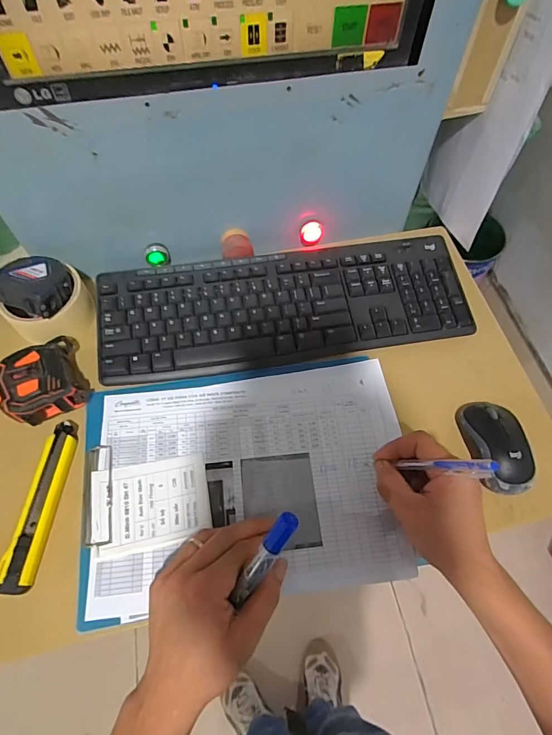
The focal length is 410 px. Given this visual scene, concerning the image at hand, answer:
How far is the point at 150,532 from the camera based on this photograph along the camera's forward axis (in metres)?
0.378

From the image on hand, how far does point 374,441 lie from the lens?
0.431 m

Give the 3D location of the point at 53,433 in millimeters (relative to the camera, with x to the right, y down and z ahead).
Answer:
(-226, 67, 415)

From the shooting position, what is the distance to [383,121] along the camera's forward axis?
43.2 cm

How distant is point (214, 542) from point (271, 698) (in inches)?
45.26

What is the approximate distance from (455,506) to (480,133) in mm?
431

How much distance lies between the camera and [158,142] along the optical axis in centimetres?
40.1

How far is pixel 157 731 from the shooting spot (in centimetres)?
28.3

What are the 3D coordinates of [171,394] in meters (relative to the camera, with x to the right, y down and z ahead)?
(-0.114, 0.030, 0.446)

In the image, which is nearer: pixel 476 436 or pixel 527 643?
pixel 527 643

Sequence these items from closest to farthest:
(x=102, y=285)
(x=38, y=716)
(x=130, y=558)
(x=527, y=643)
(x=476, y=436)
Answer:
(x=527, y=643), (x=130, y=558), (x=476, y=436), (x=102, y=285), (x=38, y=716)

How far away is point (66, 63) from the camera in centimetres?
33.1

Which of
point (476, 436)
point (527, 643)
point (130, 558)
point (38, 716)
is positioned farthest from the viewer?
point (38, 716)

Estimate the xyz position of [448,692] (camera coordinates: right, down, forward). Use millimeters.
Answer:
(502, 948, 1188)

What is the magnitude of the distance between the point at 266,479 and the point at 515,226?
159.8cm

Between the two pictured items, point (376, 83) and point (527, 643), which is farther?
point (376, 83)

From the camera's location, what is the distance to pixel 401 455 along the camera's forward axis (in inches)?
14.84

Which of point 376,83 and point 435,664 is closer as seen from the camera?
point 376,83

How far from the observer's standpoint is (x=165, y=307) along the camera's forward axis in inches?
18.52

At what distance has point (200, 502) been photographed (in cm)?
38.8

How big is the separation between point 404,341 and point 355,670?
1.265 metres

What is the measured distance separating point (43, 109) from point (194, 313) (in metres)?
0.225

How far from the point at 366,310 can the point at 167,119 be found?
28.4 centimetres
